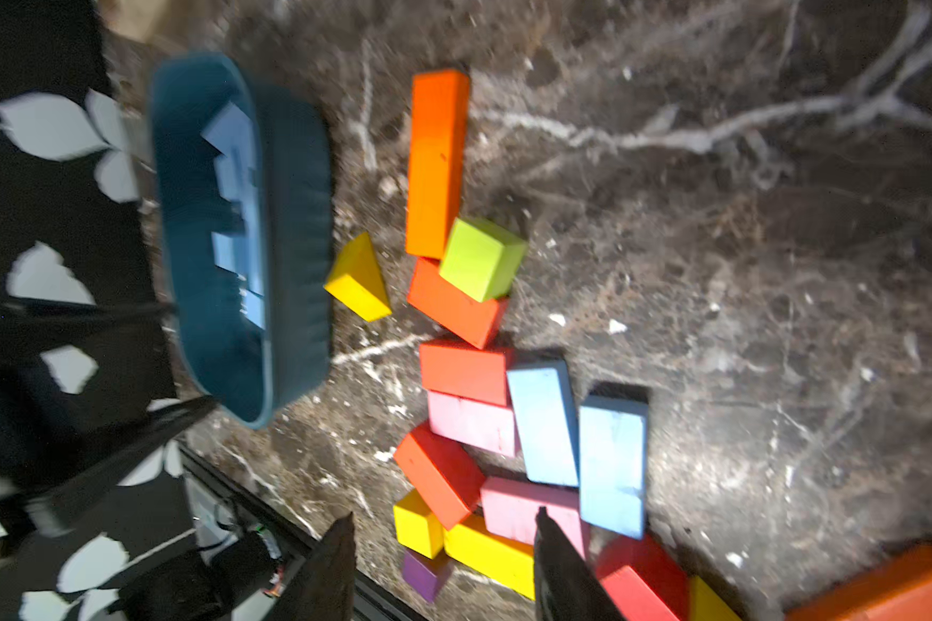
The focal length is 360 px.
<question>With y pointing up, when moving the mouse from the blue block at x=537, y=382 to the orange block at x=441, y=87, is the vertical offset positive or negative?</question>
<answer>positive</answer>
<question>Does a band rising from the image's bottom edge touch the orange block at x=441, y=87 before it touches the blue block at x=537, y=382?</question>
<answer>no</answer>
